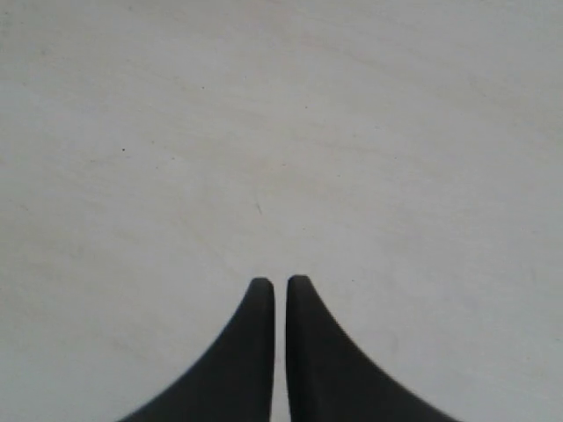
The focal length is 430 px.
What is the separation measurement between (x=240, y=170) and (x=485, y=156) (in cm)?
15.1

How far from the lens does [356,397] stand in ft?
0.211

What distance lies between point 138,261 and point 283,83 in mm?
153

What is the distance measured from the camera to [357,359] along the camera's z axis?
0.078m

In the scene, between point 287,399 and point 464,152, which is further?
point 464,152

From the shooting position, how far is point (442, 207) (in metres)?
0.266

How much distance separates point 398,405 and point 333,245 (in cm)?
21.2

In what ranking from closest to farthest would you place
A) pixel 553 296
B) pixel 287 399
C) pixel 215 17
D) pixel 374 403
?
pixel 374 403, pixel 287 399, pixel 553 296, pixel 215 17

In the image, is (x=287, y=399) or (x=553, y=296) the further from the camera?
(x=553, y=296)

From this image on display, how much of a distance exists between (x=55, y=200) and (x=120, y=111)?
0.077 meters

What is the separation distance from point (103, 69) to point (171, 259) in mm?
139

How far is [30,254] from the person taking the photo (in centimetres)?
30.4

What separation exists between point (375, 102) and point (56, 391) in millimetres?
287

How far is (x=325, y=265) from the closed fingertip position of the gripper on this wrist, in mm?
158

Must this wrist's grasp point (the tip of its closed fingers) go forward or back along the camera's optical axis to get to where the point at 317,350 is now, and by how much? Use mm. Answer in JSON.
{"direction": "back", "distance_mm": 40}

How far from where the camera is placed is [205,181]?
288 millimetres

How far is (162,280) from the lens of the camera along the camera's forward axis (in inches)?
11.39

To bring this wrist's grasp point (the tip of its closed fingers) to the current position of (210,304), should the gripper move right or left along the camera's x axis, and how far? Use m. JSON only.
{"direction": "left", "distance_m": 0.045}

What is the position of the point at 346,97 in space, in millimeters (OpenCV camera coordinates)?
(42, -61, 277)

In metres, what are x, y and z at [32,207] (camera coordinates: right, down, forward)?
(-0.172, 0.011, 0.305)

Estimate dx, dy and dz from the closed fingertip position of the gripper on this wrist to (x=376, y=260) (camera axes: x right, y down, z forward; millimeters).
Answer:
(61, 11, 150)

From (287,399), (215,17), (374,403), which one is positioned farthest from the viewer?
(215,17)

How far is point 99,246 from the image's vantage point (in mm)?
297

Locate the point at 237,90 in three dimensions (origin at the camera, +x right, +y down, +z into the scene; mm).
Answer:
(-29, -67, 288)

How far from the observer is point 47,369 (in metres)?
0.298

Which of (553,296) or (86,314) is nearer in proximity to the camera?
(553,296)

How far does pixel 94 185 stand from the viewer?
0.299 meters
